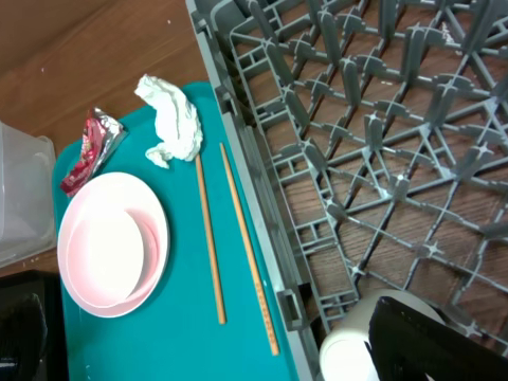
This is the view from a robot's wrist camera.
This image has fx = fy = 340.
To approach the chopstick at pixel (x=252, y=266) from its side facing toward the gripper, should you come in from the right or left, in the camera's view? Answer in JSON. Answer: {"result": "left"}
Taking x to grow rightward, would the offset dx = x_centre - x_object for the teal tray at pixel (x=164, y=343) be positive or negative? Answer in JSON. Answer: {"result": "positive"}
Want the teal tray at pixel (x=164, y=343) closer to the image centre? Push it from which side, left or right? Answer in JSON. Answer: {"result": "left"}
